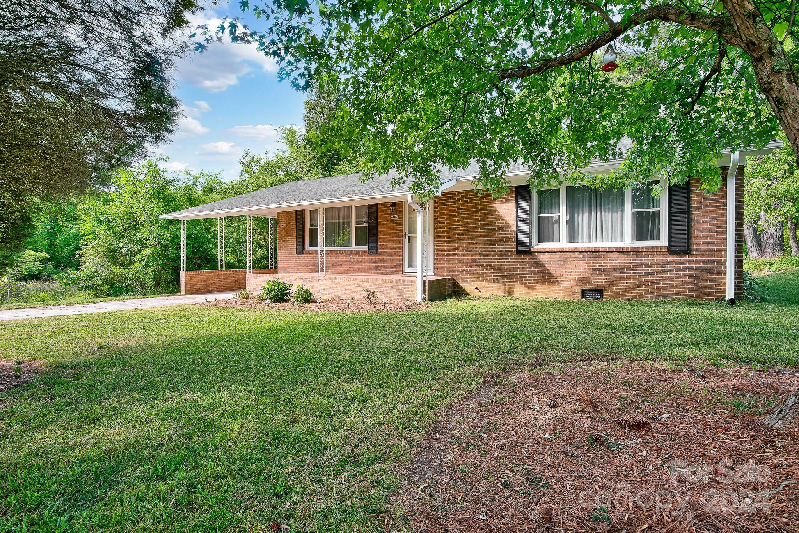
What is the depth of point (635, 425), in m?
2.72
